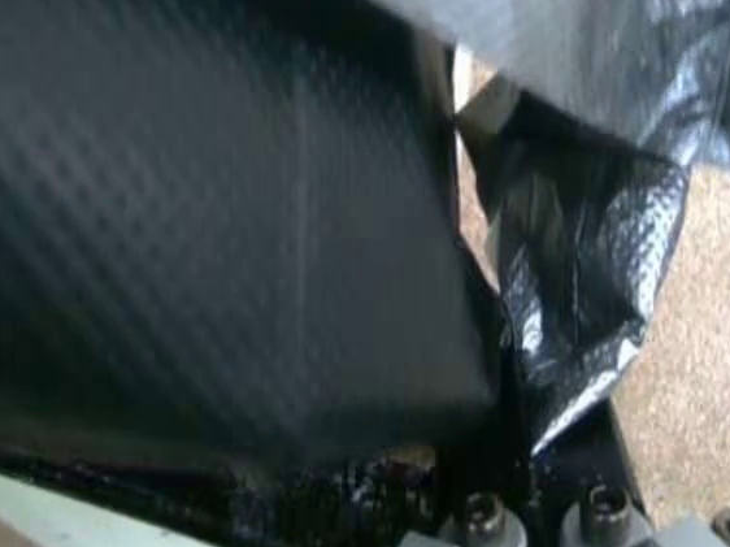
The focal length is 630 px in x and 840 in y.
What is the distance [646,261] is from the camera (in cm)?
10.3

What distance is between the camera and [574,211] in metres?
0.109

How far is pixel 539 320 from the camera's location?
111mm

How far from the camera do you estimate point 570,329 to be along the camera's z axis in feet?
0.353

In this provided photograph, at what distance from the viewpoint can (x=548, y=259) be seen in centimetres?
11.1

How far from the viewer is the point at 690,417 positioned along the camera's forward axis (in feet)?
1.080

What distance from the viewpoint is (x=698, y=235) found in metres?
0.380

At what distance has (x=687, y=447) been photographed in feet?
1.057

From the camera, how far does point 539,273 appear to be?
0.368 feet
